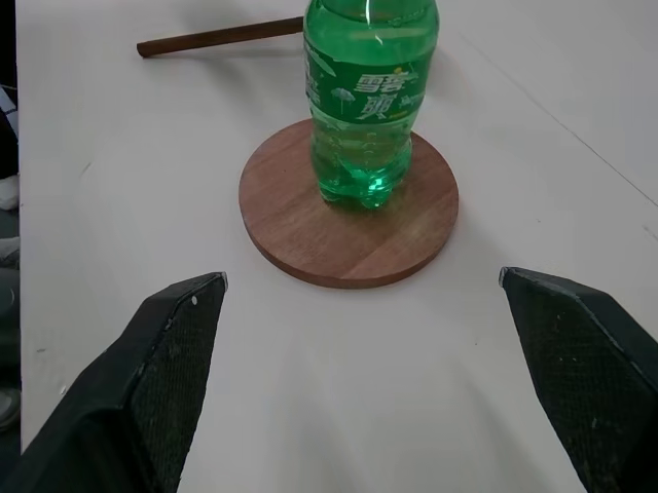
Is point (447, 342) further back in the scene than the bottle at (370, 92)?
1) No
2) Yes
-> 2
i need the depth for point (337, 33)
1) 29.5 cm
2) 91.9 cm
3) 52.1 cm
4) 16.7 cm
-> 4
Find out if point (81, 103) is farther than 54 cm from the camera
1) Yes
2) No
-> 2
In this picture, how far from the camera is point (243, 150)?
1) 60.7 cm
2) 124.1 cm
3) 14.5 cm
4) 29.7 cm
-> 4
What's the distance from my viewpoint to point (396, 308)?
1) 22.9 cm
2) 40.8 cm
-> 1
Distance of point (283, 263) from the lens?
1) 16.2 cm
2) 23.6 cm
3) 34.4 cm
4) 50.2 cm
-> 2
